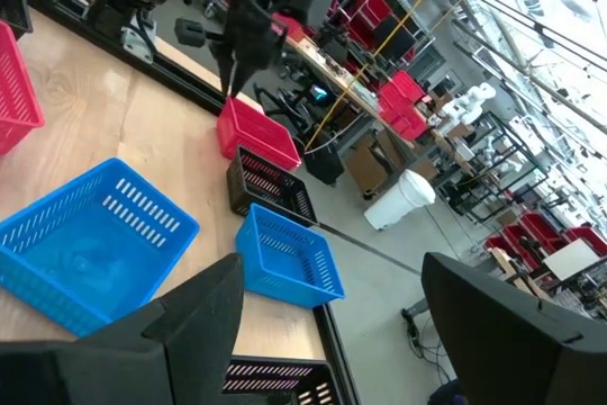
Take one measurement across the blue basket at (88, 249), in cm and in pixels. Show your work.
Real span ≈ 14.9 cm
Edge pixels: (34, 307), (141, 177)
Span in the image = √((141 − 34)² + (307 − 177)²) = 168 px
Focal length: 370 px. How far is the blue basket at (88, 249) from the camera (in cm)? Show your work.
Depth = focal length × real span ÷ span in the image = 370 × 14.9 ÷ 168 = 32.8 cm
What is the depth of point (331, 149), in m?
3.306
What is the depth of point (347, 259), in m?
2.600
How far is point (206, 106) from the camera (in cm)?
68.9
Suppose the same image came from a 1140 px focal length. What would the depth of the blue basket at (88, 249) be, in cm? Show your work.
Depth = focal length × real span ÷ span in the image = 1140 × 14.9 ÷ 168 = 101.1 cm
